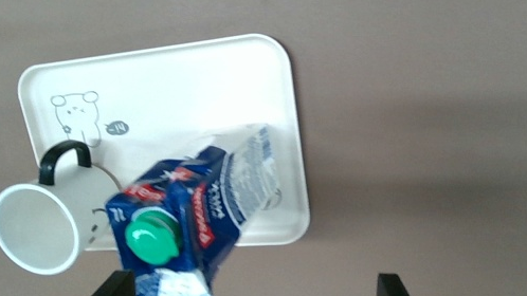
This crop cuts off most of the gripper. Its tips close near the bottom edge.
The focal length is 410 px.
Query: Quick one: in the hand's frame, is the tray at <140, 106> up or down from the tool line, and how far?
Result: up by 6 cm
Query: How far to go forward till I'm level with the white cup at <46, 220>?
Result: 28 cm
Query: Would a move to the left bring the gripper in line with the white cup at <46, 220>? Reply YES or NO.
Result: YES
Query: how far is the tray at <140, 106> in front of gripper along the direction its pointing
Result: 28 cm
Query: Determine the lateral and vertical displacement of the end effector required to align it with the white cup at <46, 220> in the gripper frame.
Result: left by 25 cm, down by 7 cm
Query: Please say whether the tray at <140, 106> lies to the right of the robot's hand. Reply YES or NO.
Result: NO
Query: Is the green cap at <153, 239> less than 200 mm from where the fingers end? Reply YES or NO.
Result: YES
